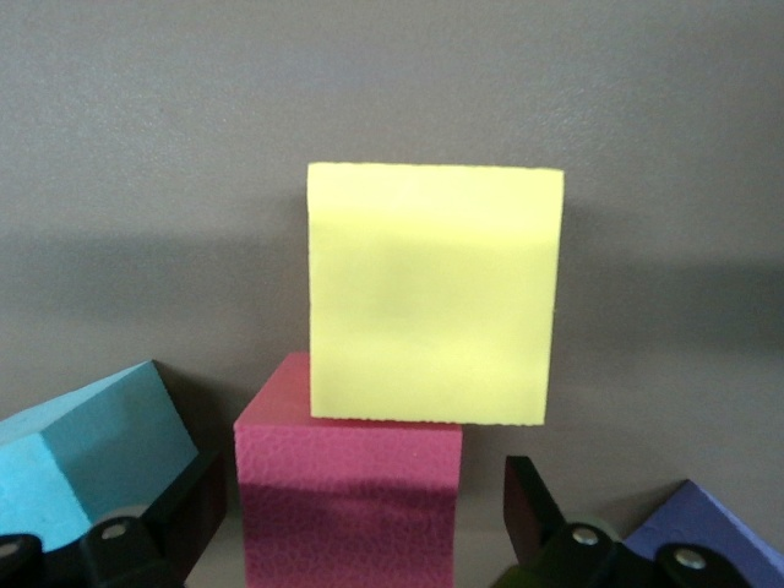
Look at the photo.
Input: Would the blue block at pixel x=93, y=452 survive a crop that discards everything to the left of the gripper? Return JSON.
Output: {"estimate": "no"}
Input: If someone blew on the blue block at pixel x=93, y=452 from the side facing away from the middle of the photo, which way would it drift in the image, left or right? Return JSON.
Output: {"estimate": "right"}
